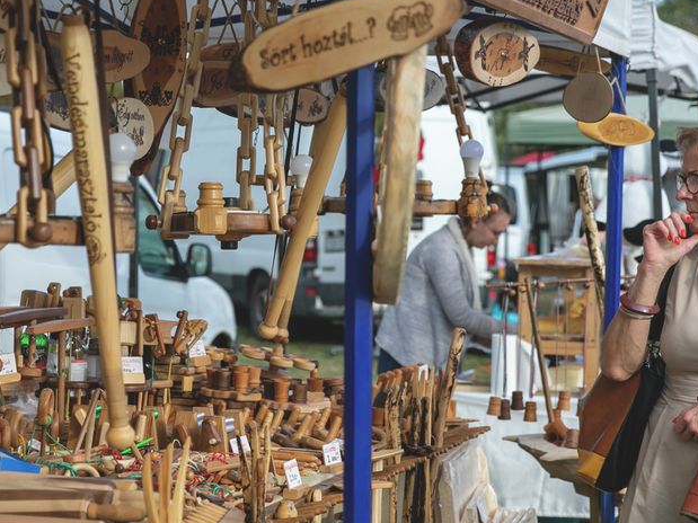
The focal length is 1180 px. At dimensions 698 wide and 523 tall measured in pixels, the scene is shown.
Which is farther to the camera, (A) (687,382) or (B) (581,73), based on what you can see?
(B) (581,73)

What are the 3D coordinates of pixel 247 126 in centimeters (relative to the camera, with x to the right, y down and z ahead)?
(-28, -37, 323)

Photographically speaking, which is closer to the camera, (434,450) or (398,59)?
(398,59)

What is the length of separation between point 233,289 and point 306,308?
1.08 meters

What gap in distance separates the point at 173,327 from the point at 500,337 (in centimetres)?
320

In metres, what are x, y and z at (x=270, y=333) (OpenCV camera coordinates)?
(-0.20, 0.18, 3.02)

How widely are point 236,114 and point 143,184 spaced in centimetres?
427

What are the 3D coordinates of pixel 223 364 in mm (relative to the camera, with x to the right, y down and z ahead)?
(-421, 347, 3957)

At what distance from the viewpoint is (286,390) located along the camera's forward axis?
3.83m

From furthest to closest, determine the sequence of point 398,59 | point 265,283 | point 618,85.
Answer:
point 265,283
point 618,85
point 398,59

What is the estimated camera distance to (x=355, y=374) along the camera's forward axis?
258 cm

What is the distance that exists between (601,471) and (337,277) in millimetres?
9338

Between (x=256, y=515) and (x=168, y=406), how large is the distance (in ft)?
2.86

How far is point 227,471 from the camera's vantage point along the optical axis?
9.97 ft

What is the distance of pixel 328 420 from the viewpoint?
380 centimetres

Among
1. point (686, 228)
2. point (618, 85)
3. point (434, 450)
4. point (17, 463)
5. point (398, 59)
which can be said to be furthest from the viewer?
point (618, 85)

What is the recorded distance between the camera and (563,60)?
4197 millimetres

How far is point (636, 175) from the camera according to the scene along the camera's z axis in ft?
44.3

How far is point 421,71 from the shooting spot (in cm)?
218

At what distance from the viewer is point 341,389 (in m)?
4.14

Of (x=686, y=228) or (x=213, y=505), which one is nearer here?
(x=213, y=505)

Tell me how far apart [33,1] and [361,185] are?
0.77m

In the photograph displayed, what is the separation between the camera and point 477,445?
169 inches
